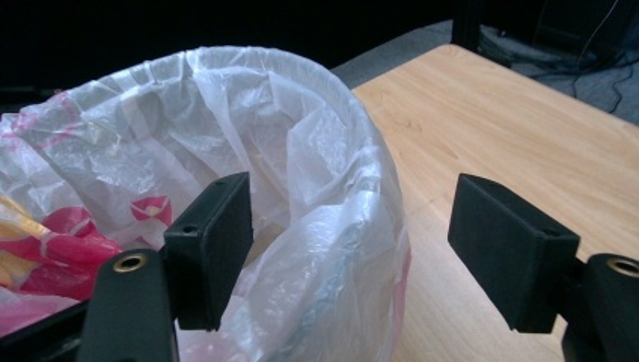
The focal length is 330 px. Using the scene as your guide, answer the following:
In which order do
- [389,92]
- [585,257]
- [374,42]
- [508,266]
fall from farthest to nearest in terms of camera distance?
[374,42], [389,92], [585,257], [508,266]

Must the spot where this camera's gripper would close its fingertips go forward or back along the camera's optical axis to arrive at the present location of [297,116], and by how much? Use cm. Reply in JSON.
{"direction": "forward", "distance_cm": 5.5}

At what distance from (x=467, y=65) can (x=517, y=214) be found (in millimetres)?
564

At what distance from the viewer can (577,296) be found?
6.5cm

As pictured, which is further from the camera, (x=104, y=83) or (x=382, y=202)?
(x=104, y=83)

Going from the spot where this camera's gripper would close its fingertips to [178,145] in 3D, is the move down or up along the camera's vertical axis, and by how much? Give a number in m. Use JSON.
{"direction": "up", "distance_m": 0.030}

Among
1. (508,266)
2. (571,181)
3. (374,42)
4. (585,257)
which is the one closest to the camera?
(508,266)

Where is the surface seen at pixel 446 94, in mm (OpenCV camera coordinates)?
(204, -137, 520)

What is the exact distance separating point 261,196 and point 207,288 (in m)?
0.163

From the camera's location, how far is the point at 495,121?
45.9 cm

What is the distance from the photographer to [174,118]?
21.0 cm

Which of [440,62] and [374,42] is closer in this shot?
[440,62]

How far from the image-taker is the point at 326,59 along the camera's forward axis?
4.714 ft

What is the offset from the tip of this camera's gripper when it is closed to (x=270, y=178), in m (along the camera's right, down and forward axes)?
(-0.041, -0.008, 0.107)

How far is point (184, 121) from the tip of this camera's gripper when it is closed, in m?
0.145

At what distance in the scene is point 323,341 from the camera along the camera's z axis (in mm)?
80

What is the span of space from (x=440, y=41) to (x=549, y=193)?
1.374 m

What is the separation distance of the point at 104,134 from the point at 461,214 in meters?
0.204

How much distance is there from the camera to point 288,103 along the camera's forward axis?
0.172 m

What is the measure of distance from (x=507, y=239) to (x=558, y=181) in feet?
1.244

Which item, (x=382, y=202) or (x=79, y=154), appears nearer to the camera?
(x=382, y=202)

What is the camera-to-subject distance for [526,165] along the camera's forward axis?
1.314ft

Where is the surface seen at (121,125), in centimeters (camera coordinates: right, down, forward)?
(-12.2, -3.4, 20.1)

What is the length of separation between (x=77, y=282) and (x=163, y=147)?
9.3 centimetres

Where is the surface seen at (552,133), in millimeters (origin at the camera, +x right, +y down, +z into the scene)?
(305, -61, 425)

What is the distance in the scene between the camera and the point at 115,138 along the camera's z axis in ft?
0.659

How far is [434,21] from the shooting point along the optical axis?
1580 mm
